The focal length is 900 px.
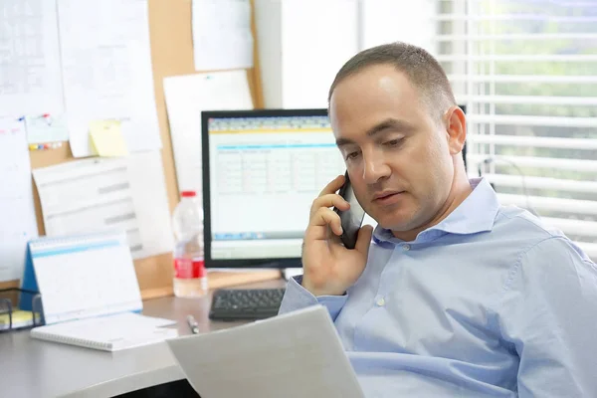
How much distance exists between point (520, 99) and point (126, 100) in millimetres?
1083

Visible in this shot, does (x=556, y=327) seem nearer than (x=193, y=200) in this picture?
Yes

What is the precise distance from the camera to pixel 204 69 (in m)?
2.60

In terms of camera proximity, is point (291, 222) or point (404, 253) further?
point (291, 222)

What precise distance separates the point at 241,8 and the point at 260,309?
3.21 ft

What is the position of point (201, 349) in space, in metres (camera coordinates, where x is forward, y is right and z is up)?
(1.33, -0.14, -0.22)

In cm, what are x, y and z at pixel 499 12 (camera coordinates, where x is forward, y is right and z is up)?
(258, 58, 53)

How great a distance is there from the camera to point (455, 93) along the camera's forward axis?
2.75 m

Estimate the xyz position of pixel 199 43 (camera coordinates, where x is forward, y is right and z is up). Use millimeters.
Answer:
(2590, -285, 448)

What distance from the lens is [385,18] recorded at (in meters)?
2.72

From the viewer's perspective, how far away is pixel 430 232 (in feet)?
5.18

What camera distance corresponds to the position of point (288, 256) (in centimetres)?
235

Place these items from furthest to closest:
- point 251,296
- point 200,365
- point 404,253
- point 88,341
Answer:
point 251,296 → point 88,341 → point 404,253 → point 200,365

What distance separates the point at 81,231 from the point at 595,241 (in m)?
1.34

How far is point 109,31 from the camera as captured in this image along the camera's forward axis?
238cm

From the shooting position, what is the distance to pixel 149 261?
8.03 feet

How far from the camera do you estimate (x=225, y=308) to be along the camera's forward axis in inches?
85.5

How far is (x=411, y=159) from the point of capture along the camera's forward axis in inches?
60.0

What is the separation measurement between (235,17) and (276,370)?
5.14 ft

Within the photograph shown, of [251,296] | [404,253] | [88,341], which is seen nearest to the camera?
[404,253]

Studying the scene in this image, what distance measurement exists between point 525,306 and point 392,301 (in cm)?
25

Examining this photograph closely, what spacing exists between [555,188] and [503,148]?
25 centimetres
